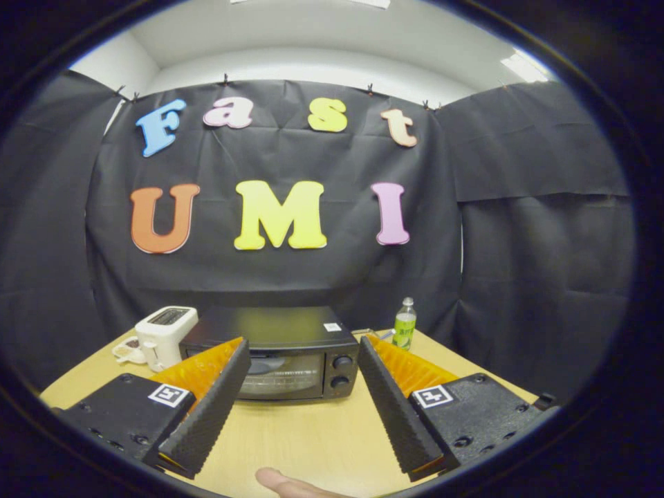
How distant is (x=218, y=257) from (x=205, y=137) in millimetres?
615

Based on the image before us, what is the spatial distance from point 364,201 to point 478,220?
574 mm

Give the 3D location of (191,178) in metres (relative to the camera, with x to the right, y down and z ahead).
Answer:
(-0.555, -0.335, 0.726)

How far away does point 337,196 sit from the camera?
2.955ft

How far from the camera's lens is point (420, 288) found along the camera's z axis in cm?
95.9

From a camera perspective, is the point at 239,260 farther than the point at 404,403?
Yes

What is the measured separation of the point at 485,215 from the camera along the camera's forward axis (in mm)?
854

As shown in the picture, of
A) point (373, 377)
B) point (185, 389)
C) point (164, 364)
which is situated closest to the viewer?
point (185, 389)

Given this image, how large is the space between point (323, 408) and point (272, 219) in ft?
2.40

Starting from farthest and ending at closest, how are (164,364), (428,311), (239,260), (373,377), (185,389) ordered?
(428,311), (239,260), (164,364), (373,377), (185,389)

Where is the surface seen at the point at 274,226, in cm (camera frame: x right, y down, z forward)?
(-21.7, -9.8, 82.2)

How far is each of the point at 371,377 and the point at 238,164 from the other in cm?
92.2

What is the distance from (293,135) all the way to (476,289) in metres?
1.18

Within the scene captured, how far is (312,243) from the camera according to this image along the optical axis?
0.85 meters

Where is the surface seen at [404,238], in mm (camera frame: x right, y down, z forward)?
(320, -50, 938)

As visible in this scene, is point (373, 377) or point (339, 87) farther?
point (339, 87)

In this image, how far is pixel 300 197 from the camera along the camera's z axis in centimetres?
85.9

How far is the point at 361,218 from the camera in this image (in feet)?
2.97

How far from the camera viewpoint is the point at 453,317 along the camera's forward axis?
0.99 metres

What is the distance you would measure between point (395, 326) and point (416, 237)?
53.6cm

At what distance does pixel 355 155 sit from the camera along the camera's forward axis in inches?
36.42

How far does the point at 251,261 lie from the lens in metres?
0.78
